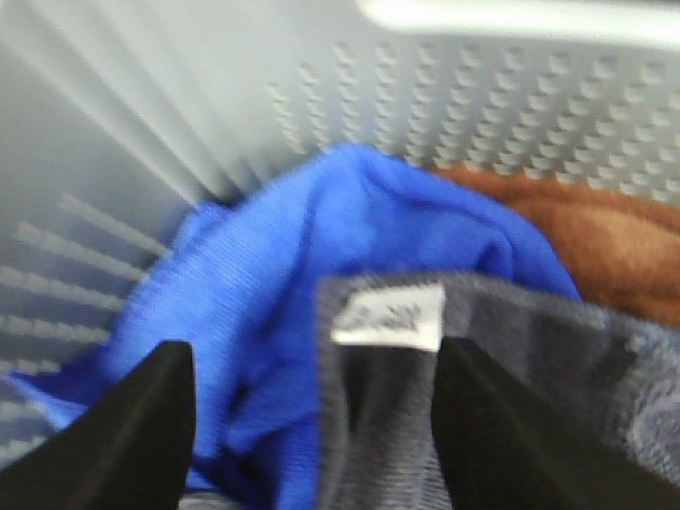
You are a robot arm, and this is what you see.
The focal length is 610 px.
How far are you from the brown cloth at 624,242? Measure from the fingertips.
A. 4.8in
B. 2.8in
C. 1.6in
A
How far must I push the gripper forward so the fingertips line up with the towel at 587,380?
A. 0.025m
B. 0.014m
A
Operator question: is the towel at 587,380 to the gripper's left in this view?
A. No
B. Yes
A
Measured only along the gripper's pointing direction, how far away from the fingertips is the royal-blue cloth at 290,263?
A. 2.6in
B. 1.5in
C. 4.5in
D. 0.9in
A
